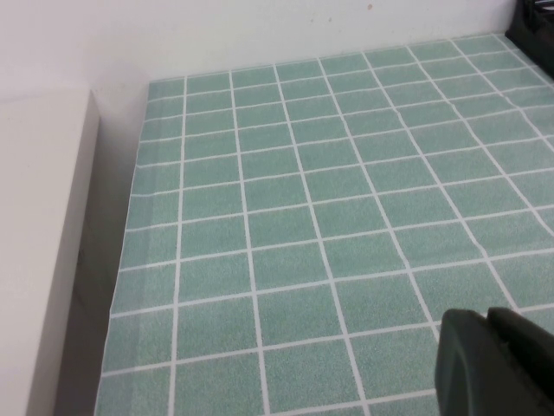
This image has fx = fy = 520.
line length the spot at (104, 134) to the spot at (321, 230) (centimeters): 32.3
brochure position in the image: no brochure in view
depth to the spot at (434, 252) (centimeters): 33.0
